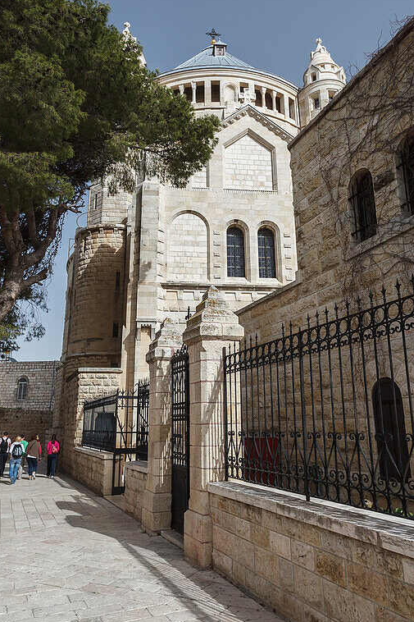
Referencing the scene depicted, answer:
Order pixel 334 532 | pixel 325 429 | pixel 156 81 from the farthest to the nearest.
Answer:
1. pixel 156 81
2. pixel 325 429
3. pixel 334 532

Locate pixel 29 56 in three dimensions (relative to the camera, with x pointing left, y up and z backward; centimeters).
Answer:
(406, 585, -1086)

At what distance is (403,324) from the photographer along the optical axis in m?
3.37

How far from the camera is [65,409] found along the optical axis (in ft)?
65.3

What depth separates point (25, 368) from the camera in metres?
37.4

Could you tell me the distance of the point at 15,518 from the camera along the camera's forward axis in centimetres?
914

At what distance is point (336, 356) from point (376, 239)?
1.86 m

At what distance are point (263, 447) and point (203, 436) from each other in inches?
96.7

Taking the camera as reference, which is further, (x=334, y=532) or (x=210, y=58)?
(x=210, y=58)

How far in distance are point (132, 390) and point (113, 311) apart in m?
6.41

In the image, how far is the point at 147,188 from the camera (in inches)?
750

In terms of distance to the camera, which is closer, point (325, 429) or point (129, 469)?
point (325, 429)

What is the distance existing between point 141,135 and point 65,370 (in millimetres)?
14450

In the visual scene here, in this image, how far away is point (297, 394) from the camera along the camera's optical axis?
861 cm

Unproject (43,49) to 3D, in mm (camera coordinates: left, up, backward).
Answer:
(4171, 6654, -12035)

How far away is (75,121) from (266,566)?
1101 centimetres

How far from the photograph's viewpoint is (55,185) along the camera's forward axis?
12.0 meters

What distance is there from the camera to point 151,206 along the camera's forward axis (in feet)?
61.7

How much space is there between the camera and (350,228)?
25.4 ft

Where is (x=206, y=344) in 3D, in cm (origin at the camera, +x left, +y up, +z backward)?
(1, -41, -605)

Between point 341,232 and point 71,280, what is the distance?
21.3m

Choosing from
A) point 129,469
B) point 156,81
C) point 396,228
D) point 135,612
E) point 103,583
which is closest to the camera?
point 135,612

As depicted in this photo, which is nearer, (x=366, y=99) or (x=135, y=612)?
(x=135, y=612)
